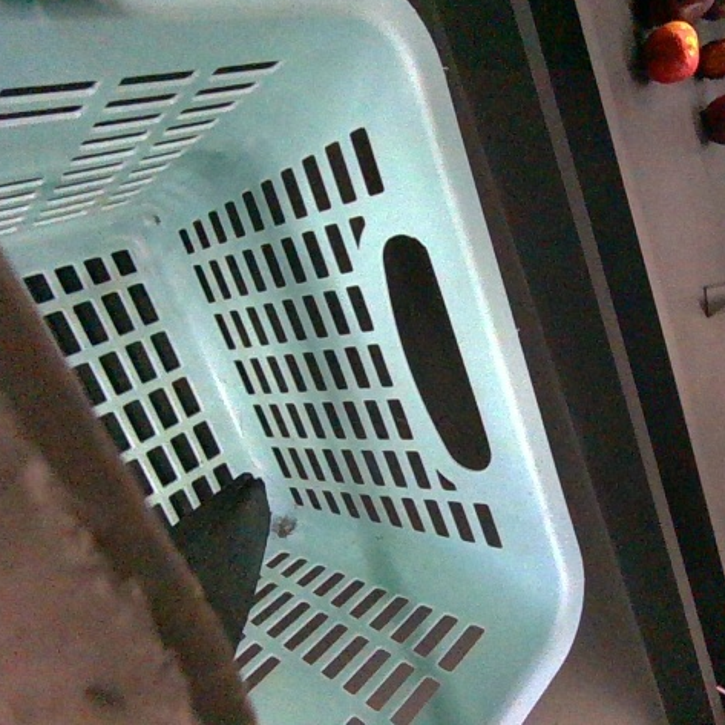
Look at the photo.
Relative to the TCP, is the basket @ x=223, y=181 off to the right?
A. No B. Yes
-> A
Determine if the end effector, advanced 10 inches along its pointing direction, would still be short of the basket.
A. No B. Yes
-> A
